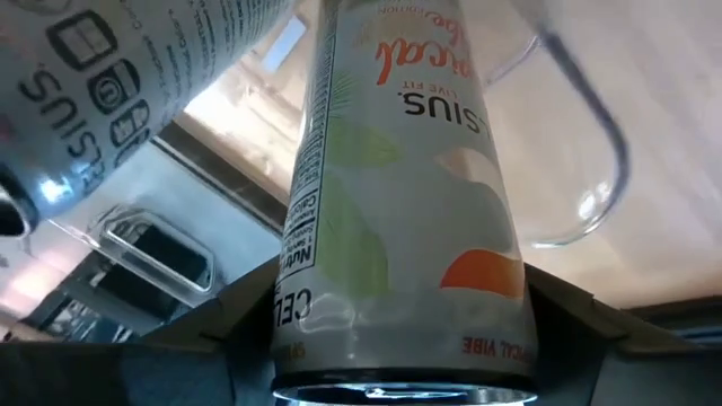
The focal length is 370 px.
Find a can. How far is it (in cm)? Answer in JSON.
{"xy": [404, 328], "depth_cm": 6.2}
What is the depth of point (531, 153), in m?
0.193
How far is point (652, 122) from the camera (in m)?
0.163
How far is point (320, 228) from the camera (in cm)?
7.4
